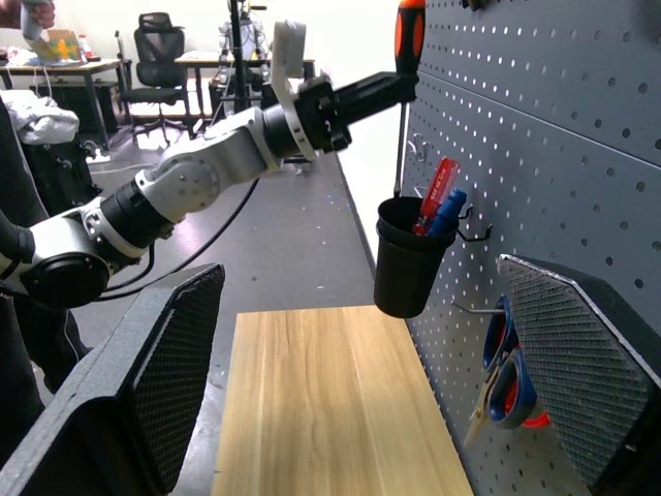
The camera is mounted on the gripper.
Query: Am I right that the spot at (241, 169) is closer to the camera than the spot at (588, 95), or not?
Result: no
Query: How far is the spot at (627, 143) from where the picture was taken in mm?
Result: around 231mm
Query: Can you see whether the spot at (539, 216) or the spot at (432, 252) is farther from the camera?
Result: the spot at (432, 252)
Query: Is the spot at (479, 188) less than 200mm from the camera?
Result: no
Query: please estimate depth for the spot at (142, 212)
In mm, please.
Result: around 362mm
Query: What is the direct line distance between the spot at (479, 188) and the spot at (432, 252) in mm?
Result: around 83mm
